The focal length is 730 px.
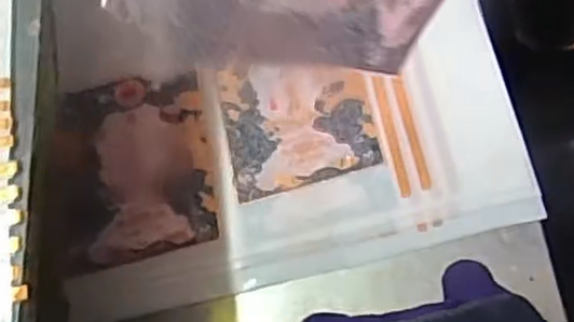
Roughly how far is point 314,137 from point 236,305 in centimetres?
11.9

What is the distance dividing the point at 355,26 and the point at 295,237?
18.3cm

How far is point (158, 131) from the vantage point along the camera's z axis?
520mm

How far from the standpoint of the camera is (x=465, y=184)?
44.1 cm

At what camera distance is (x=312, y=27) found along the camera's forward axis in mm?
297

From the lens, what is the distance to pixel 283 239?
0.465 m

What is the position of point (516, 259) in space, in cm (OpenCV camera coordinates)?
(13.5, 5.8, 41.5)

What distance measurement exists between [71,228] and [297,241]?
0.479 ft

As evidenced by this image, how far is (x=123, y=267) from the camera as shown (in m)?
0.483

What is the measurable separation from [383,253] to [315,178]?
0.070 metres

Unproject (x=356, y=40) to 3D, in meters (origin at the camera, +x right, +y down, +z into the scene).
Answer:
(0.031, -0.053, 0.323)

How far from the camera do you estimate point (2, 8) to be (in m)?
0.417

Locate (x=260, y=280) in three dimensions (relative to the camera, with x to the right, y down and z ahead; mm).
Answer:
(-14, 73, 456)

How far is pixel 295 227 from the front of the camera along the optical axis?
1.530 feet

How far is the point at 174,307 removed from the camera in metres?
0.464

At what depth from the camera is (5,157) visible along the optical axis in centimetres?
37.7
